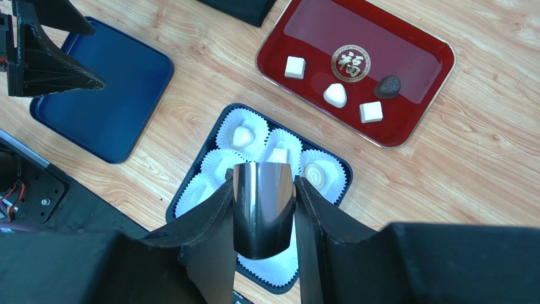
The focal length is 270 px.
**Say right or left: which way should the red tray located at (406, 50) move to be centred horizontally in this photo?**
left

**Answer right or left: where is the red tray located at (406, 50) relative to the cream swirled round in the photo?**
right

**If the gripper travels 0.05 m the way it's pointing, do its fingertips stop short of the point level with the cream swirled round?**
yes

